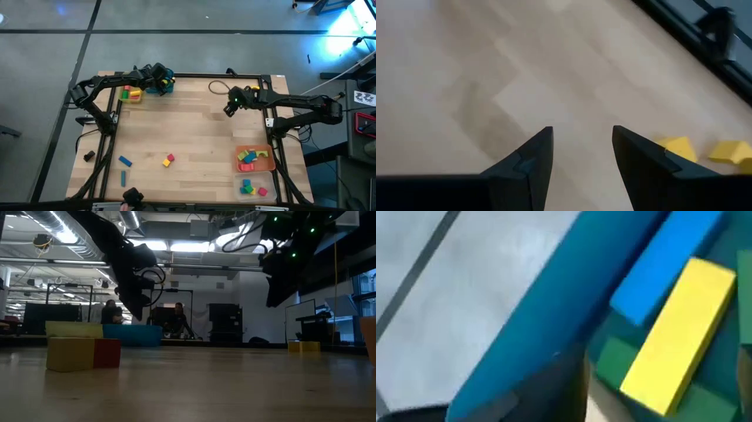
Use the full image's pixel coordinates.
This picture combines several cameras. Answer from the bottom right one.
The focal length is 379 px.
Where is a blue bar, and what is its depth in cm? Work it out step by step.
Location: (666, 254)
Edges: (649, 243), (682, 266)
Apparent span = √((682 - 649)² + (266 - 243)²) = 40 px
Actual span ≈ 2.2 cm
Distance from the camera = focal length × actual span / apparent span = 379 × 2.2 / 40 = 20.8 cm
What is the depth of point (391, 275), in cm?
166.6
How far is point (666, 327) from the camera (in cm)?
18.5
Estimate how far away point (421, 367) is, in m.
1.465
